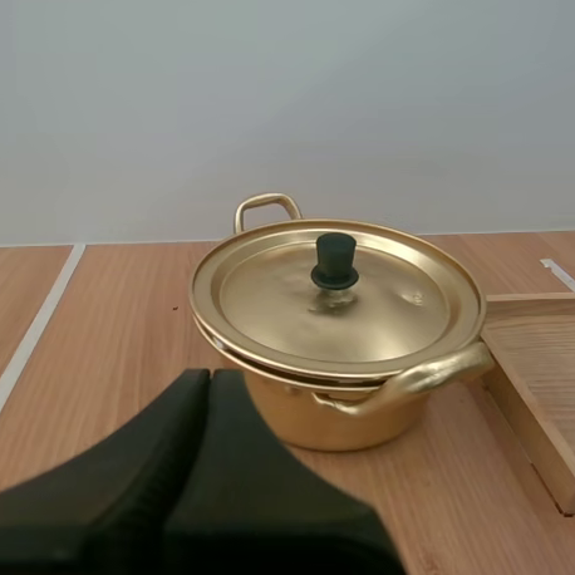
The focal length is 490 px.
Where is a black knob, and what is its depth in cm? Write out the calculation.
Pixel: (334, 273)
Edges: (335, 232), (335, 289)
Size in the image = 289 - 232 = 57 px
Actual size ≈ 3.2 cm
Distance from the camera = focal length · actual size / size in the image = 490 · 3.2 / 57 = 27.5 cm
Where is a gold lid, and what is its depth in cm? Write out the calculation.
Pixel: (414, 308)
Edges: (195, 275), (481, 325)
Size in the image = √((481 - 195)² + (325 - 275)²) = 290 px
Actual size ≈ 16.4 cm
Distance from the camera = focal length · actual size / size in the image = 490 · 16.4 / 290 = 27.7 cm
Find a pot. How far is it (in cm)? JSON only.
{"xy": [345, 318], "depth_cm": 25.8}
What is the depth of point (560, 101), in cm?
44.2
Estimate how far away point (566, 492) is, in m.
0.237
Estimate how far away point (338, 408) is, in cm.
22.7
